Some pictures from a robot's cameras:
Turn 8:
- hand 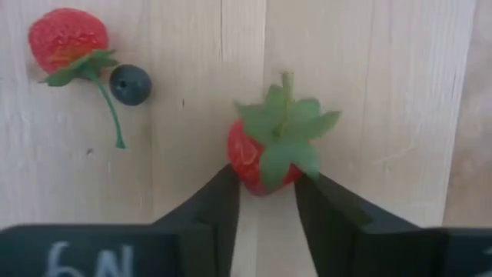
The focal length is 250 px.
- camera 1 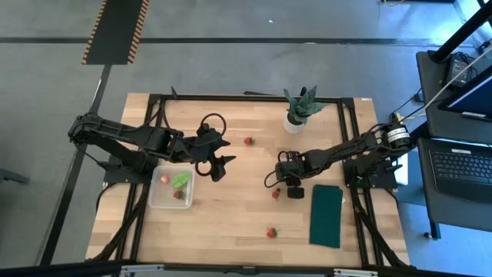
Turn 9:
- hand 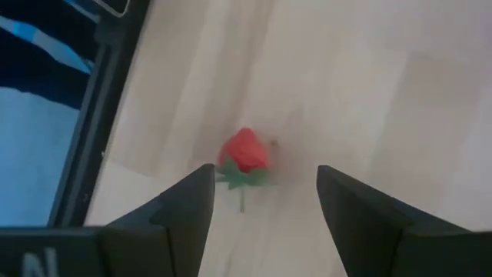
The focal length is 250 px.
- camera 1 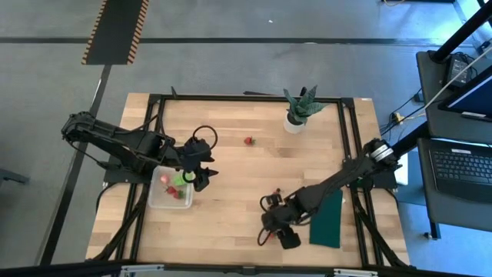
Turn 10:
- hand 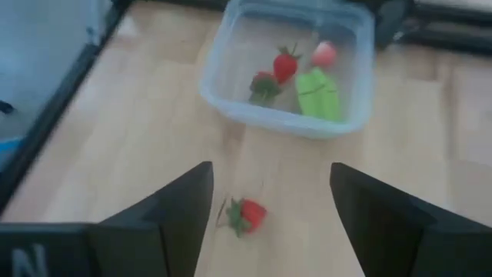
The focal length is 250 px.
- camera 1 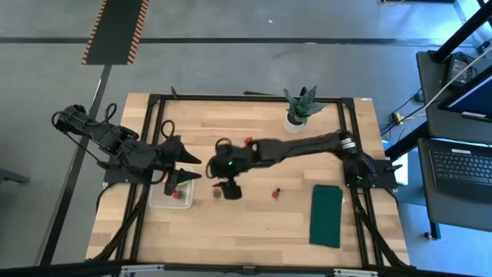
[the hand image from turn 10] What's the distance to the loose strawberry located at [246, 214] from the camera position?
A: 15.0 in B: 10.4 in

B

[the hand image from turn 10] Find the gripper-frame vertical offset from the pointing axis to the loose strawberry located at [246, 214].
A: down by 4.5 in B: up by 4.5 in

A

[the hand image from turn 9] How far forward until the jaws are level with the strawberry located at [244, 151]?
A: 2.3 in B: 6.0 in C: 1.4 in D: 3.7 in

A

